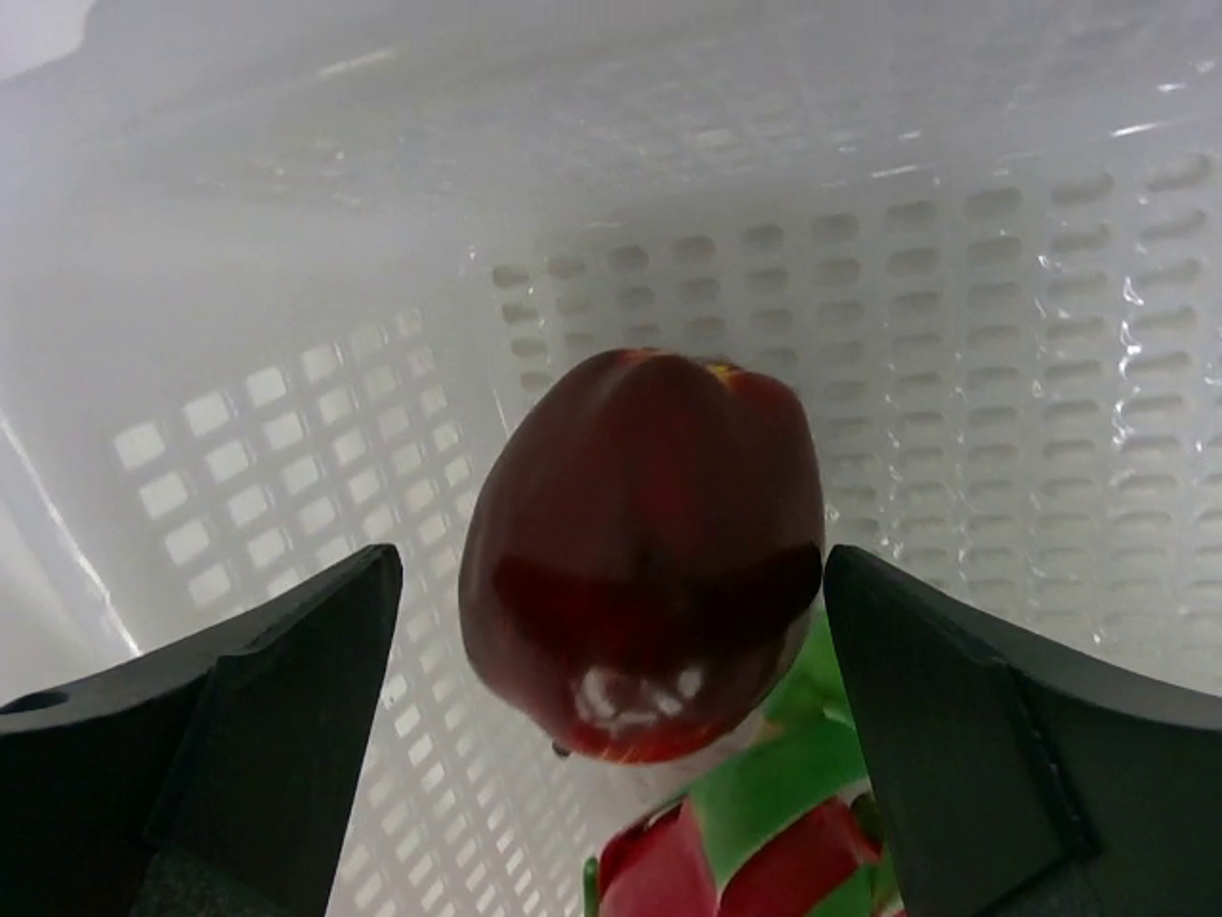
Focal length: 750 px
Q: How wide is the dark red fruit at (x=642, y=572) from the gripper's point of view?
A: 7.1cm
